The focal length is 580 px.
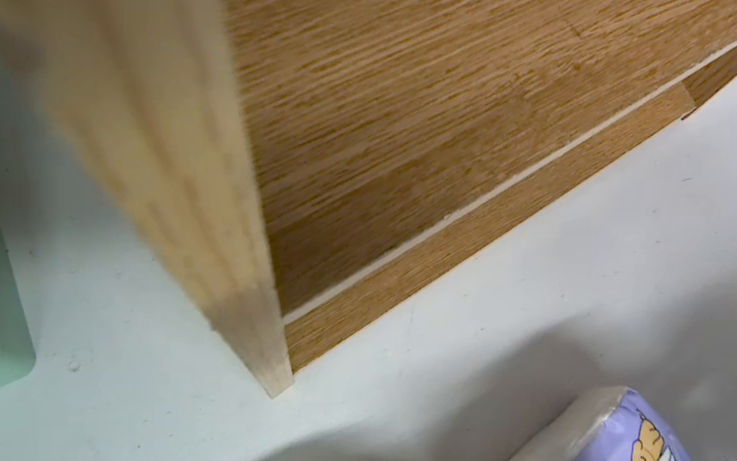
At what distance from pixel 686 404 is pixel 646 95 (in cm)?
22.2

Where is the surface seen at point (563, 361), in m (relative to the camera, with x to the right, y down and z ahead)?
(0.111, 0.070, 0.321)

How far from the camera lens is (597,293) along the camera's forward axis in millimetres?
333

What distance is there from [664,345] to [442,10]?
0.253m

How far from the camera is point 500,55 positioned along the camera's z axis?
0.572ft

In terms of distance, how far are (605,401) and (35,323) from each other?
0.862 feet

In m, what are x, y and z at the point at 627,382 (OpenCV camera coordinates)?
(0.150, 0.084, 0.320)

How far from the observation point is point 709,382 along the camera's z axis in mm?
323

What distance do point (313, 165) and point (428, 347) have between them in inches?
7.13

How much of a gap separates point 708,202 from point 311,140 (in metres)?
0.315

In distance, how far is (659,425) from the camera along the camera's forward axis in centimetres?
26.2

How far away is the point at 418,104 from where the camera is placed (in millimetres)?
168

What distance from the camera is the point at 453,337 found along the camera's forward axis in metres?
0.321

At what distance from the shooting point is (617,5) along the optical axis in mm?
184

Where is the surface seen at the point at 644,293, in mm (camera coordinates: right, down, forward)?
(170, 38, 335)

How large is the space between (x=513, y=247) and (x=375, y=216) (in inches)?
7.79

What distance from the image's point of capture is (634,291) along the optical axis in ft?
1.099

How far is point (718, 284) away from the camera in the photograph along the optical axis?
1.119 ft
